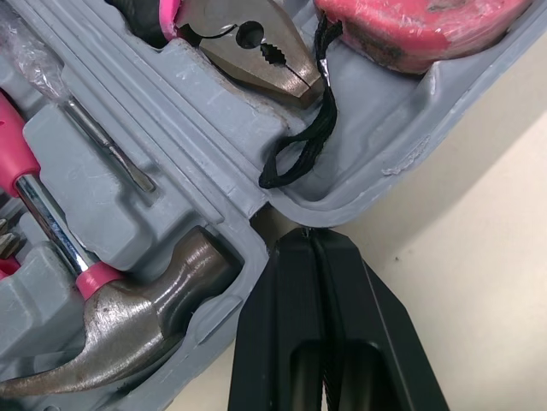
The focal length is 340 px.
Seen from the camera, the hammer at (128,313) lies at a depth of 10 centimetres.
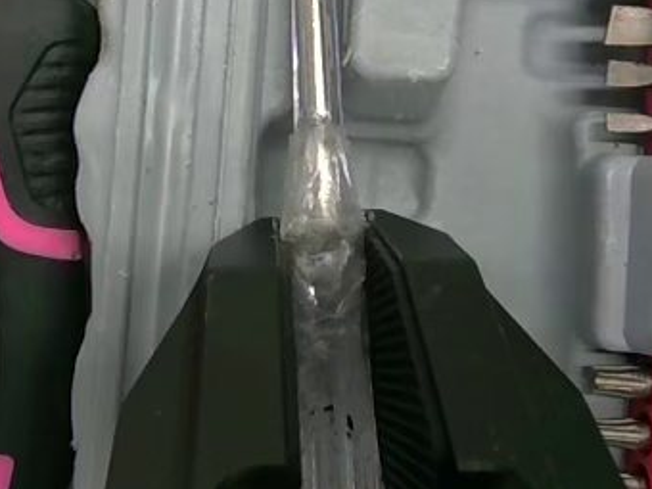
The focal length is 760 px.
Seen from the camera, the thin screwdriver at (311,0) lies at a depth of 10 centimetres.
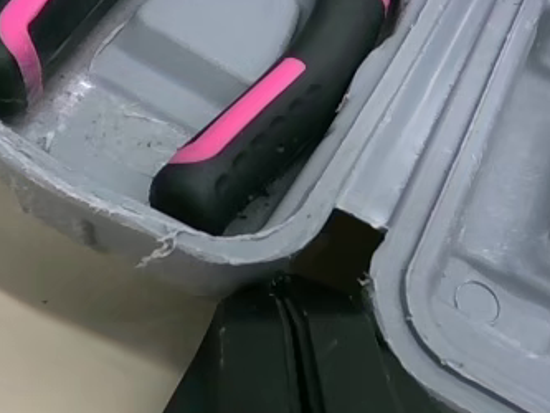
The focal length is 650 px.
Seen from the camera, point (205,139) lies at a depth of 9 centimetres.
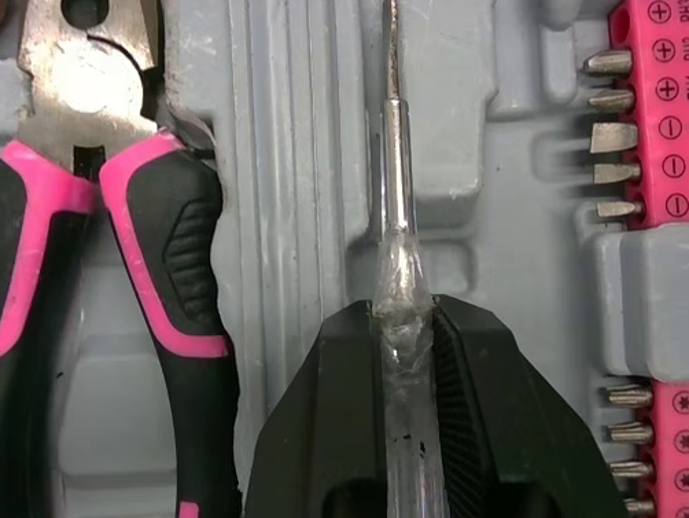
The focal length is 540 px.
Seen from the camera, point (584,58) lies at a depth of 11 centimetres.
